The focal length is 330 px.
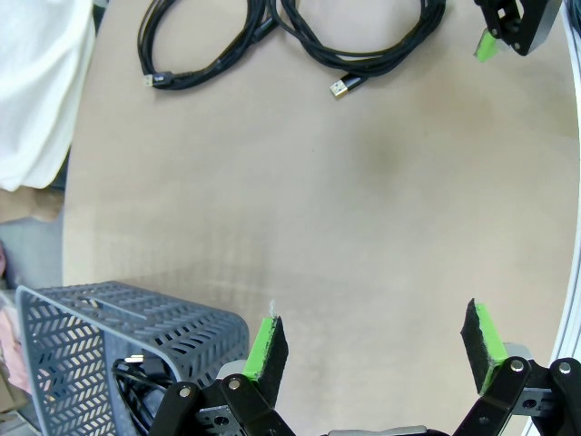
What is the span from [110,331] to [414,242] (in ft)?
0.81

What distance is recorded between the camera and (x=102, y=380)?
1.153ft

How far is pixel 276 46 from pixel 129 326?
0.28 meters

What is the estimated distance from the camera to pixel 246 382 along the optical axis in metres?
0.09

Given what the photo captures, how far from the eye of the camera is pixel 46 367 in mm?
269

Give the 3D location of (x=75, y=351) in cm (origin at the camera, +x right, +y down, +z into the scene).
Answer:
(-25.7, 15.2, 31.3)

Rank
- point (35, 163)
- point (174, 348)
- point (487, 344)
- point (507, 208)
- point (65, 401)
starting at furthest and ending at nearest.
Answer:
1. point (35, 163)
2. point (65, 401)
3. point (507, 208)
4. point (174, 348)
5. point (487, 344)

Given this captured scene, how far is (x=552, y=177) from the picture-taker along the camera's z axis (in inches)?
8.86

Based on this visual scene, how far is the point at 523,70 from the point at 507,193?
0.396ft

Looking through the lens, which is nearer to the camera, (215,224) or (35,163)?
(215,224)

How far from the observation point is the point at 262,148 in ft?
0.98

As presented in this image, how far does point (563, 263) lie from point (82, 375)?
536 mm

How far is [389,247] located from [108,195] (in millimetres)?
321

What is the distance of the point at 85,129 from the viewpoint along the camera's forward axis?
0.37 metres

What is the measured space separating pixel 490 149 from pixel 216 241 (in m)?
0.27

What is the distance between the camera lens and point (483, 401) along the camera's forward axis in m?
0.07

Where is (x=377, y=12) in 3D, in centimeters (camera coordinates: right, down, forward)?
(8.3, -20.3, 26.4)

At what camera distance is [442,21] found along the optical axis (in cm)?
24.7

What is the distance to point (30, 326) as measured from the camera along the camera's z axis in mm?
254

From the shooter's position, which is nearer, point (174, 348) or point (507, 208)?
point (174, 348)

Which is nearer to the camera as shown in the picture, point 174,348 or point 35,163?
point 174,348

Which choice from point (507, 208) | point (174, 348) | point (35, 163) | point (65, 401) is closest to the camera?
point (174, 348)

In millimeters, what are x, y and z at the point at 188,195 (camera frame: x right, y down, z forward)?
(-104, -28, 322)
